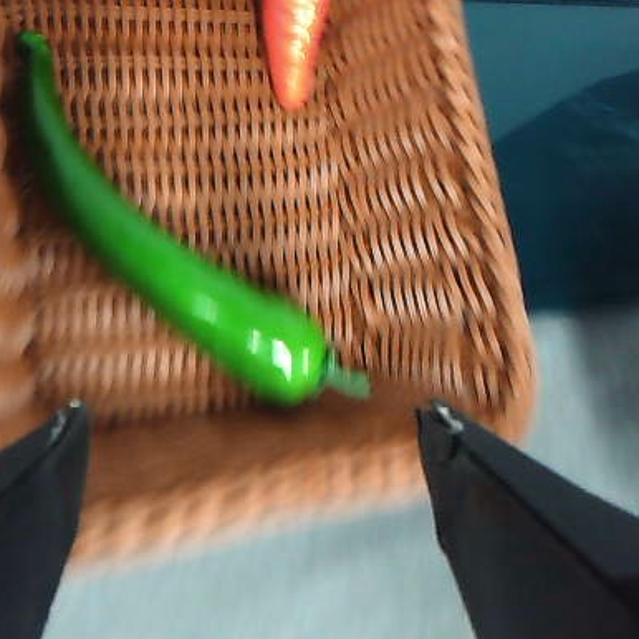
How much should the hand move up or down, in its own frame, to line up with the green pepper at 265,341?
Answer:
down by 3.8 cm
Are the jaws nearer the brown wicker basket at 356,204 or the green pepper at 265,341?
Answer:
the green pepper
